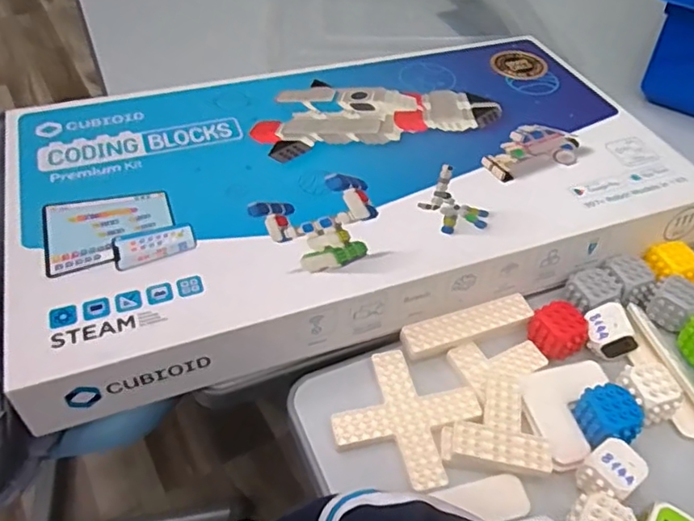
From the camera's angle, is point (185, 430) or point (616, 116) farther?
point (185, 430)

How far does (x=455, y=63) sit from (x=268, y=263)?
0.34 metres

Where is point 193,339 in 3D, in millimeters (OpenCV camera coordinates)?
(-97, 50, 380)

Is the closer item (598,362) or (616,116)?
(598,362)

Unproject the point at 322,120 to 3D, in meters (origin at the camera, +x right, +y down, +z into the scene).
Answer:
(-0.022, -0.129, 0.549)

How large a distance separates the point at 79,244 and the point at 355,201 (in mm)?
207

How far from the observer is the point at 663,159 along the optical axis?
52.2cm

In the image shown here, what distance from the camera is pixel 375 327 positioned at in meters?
0.44

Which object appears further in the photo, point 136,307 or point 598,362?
point 598,362

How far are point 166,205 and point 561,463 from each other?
1.104 feet

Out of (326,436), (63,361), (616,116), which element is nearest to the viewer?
(63,361)

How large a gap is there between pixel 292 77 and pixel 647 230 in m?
0.36

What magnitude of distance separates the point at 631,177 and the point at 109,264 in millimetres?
422

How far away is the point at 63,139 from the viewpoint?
50.5 centimetres

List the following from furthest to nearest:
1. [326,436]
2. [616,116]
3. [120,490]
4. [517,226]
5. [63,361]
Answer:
[120,490]
[616,116]
[517,226]
[326,436]
[63,361]

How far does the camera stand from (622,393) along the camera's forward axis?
0.40 meters

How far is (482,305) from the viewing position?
0.46m

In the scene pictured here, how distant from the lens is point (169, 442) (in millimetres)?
988

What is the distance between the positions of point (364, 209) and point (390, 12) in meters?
0.45

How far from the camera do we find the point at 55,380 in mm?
354

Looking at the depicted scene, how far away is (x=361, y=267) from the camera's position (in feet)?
1.41

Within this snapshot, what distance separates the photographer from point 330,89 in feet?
1.92

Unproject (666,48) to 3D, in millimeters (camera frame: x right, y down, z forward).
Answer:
(354, -235, 659)
